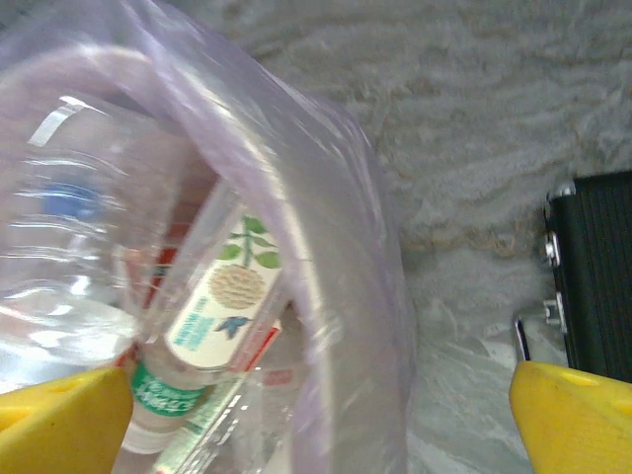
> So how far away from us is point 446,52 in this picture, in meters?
0.406 meters.
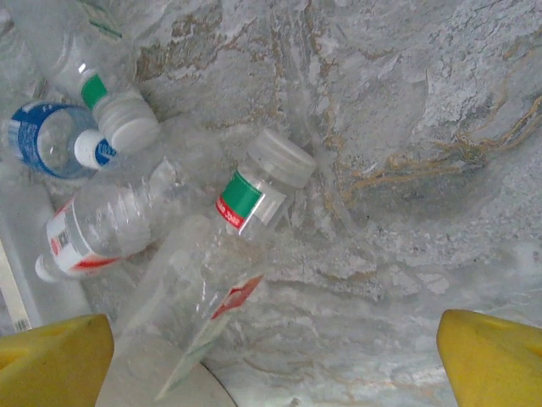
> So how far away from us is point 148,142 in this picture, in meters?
0.249 meters.
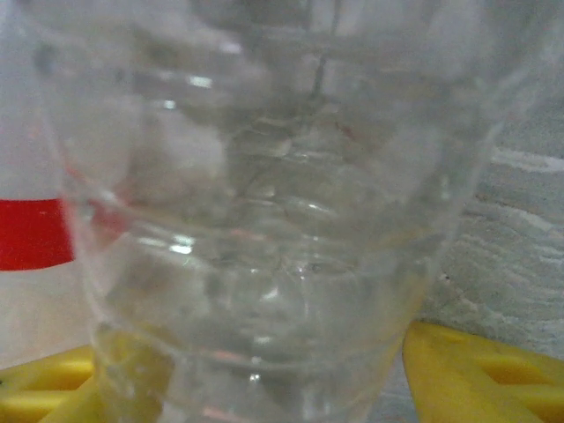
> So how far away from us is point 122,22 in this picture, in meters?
0.083 meters.
